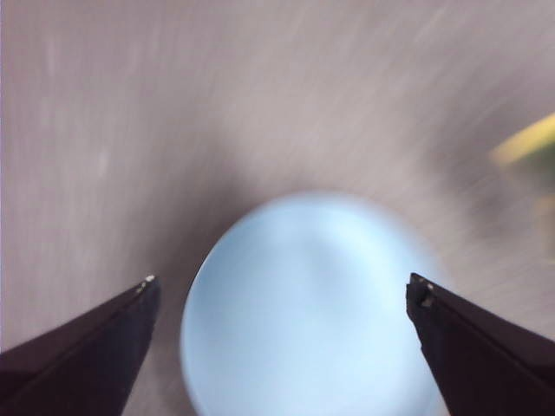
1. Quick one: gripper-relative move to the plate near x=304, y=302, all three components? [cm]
1.7 cm to the right, 11.5 cm down, 16.2 cm forward
